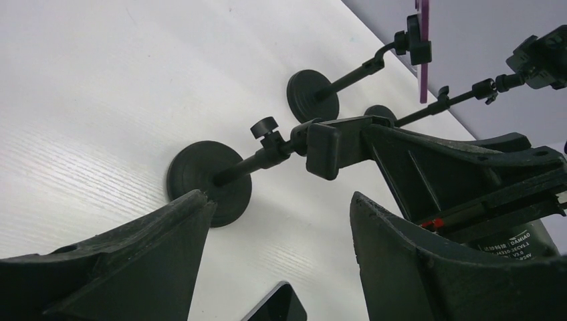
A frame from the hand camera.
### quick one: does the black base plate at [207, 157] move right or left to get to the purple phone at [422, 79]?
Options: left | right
right

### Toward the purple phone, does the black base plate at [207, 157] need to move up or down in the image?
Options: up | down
up

